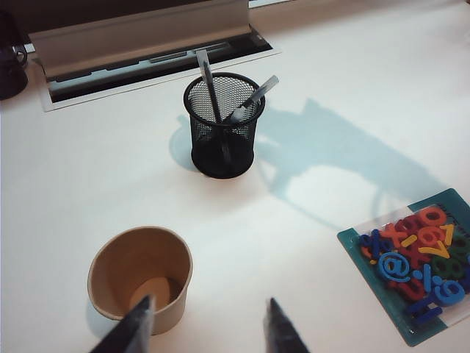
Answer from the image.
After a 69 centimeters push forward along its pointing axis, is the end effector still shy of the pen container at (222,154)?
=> nope
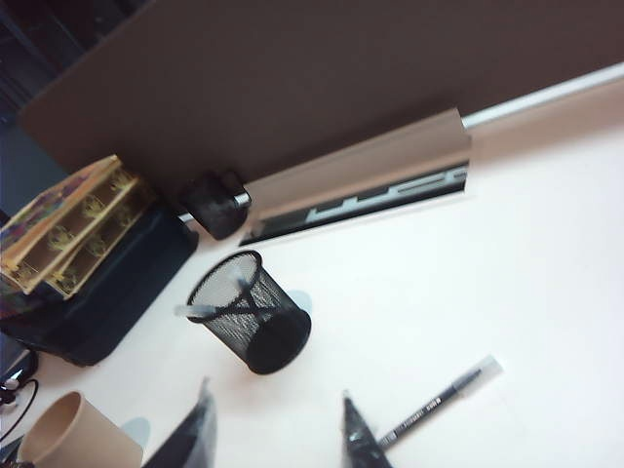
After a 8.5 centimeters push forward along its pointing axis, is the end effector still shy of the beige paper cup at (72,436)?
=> yep
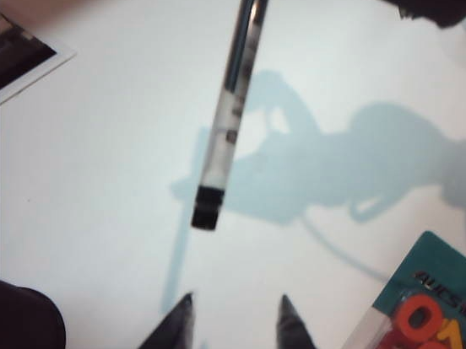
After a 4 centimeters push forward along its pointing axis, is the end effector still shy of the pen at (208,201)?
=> nope
